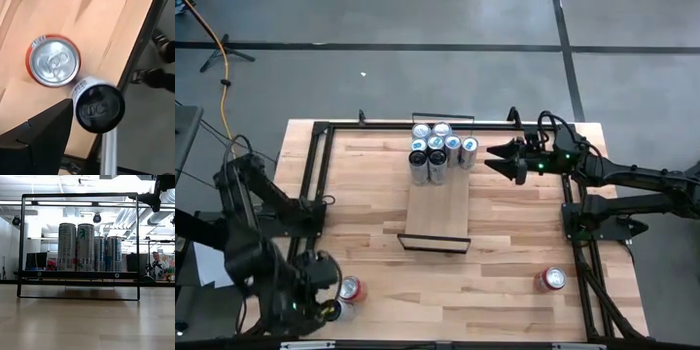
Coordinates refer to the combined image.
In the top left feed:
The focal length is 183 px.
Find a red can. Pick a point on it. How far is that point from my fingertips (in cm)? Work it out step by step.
Where the fingertips would meet: pixel (123, 107), depth ≈ 11.0 cm
Red can: pixel (53, 61), depth ≈ 20.4 cm
Forward = object depth − fingertip depth = 20.4 − 11.0 = 9.4 cm
Right of the fingertips ≈ -7.0 cm
Down from the fingertips ≈ -3.4 cm
Total distance = √(forward² + right² + down²) = √(9.4² + (-7.0)² + (-3.4)²) = 12.2 cm
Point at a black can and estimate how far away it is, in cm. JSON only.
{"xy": [99, 107], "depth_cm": 19.6}
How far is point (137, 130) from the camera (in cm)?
129.3
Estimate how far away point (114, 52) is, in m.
0.356
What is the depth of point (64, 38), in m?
0.211
